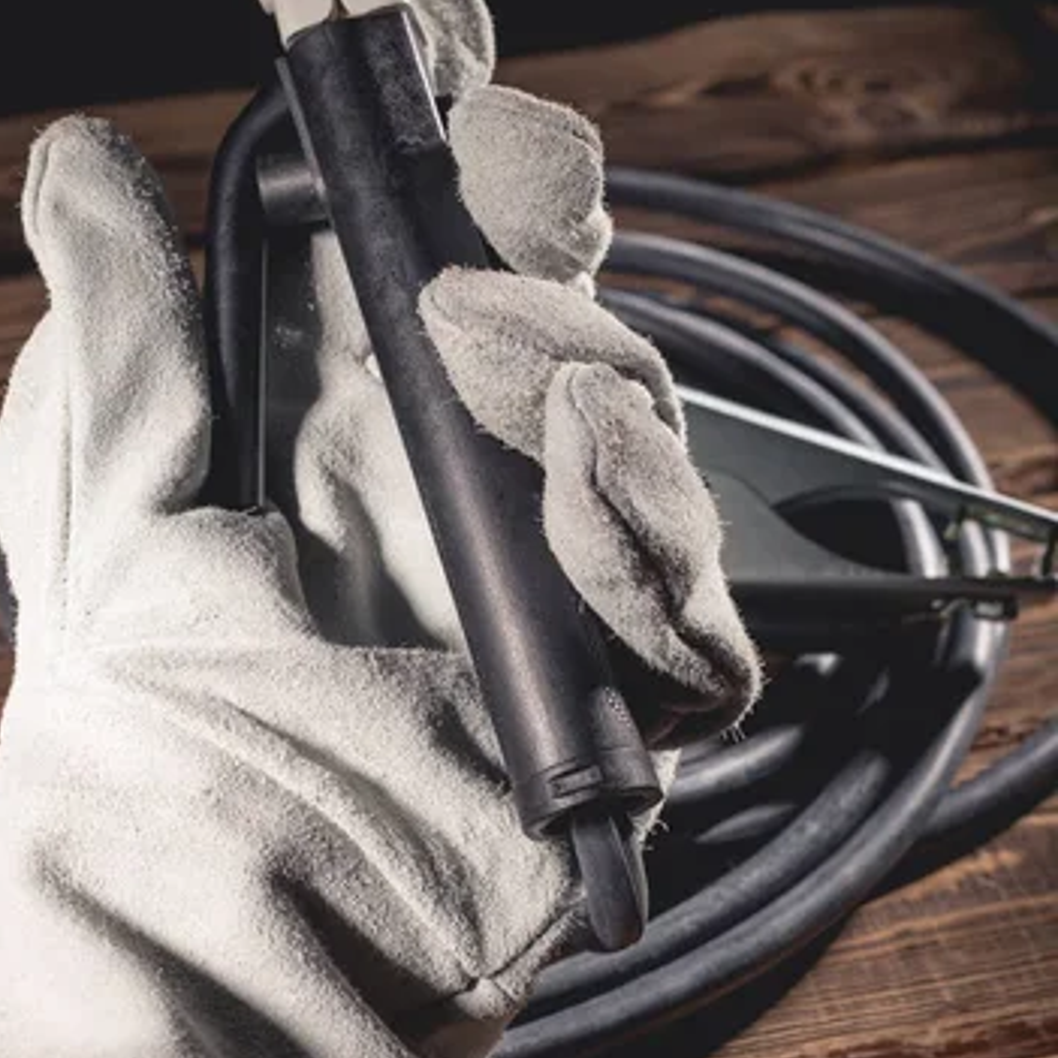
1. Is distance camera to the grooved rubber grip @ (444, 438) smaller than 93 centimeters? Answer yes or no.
yes
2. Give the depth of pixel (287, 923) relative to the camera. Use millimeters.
426 millimeters, roughly.
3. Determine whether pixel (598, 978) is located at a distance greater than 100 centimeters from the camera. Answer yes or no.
no
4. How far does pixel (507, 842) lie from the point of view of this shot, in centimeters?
Pixel (507, 842) sits about 44.5 centimeters away.
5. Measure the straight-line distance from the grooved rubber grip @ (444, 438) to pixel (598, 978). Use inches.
It comes to 7.1 inches.
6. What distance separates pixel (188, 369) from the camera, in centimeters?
The camera is 48.6 centimeters from pixel (188, 369).
